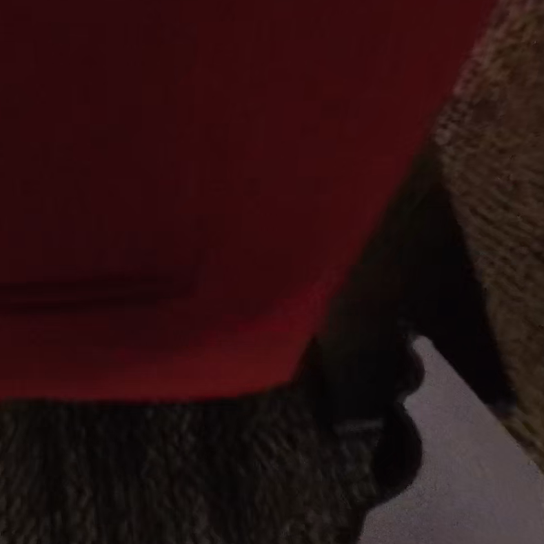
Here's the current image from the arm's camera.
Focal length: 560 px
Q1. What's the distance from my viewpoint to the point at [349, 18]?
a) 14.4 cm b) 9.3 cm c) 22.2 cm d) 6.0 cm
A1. b) 9.3 cm

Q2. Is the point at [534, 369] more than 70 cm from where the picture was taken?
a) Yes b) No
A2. b) No

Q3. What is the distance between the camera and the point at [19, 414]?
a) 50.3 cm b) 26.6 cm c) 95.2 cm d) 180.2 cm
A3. b) 26.6 cm

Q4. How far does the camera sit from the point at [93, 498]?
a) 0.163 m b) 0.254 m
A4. b) 0.254 m

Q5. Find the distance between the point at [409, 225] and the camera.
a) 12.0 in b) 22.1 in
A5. a) 12.0 in

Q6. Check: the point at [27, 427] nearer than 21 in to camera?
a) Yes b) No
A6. a) Yes

